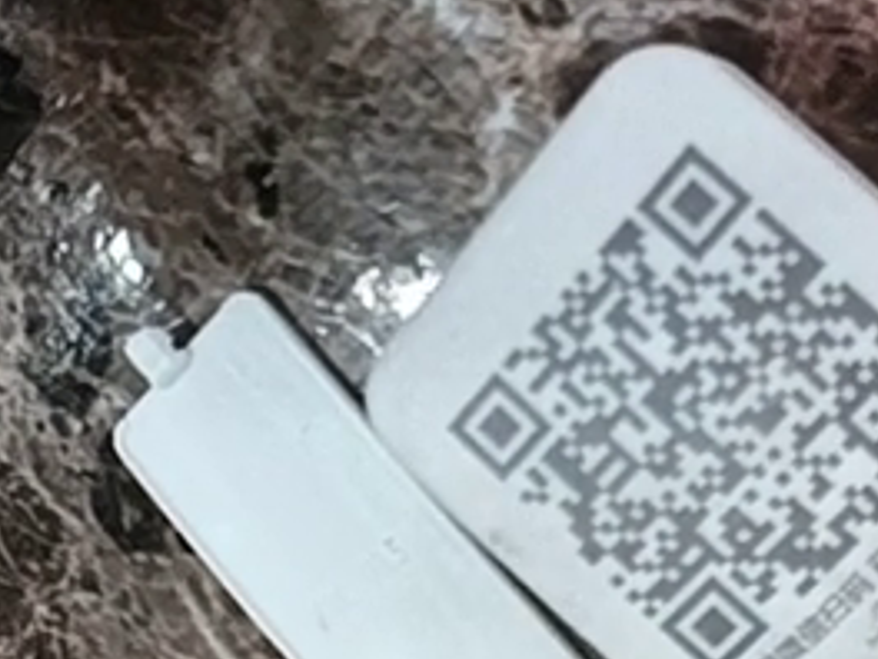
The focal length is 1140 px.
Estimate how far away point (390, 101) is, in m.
0.10
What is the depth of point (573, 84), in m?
0.09
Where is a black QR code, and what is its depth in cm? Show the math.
Position in the image: (713, 404)
Edge pixels: (570, 287), (856, 547)
Span in the image = √((856 − 570)² + (547 − 287)²) = 387 px
Actual span ≈ 2.5 cm
Distance from the camera = focal length × actual span / span in the image = 1140 × 2.5 / 387 = 7.4 cm
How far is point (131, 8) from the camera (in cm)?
10.8
